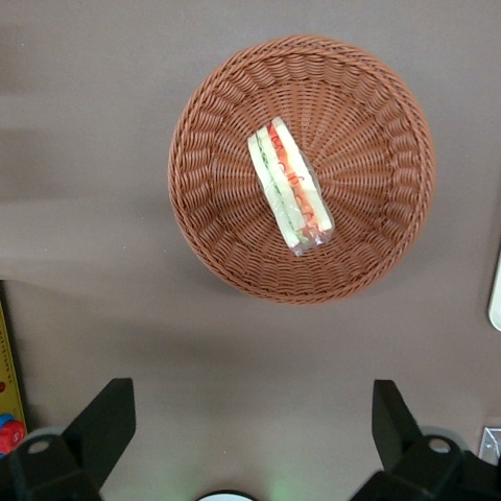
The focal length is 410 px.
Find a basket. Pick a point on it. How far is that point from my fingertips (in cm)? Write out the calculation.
Where the fingertips would meet: pixel (256, 385), depth ≈ 16.3 cm
Basket: pixel (388, 116), depth ≈ 44.7 cm
Ahead = object depth - fingertip depth = 44.7 - 16.3 = 28.4 cm
Right of the fingertips ≈ 12.5 cm
Down from the fingertips ≈ -20.7 cm
Distance = sqrt(ahead^2 + right^2 + down^2) = sqrt(28.4^2 + 12.5^2 + (-20.7)^2) = 37.3 cm
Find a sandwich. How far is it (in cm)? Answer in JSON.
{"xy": [288, 188], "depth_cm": 40.5}
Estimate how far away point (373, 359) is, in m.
0.58
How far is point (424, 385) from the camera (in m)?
0.59
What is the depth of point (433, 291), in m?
0.55
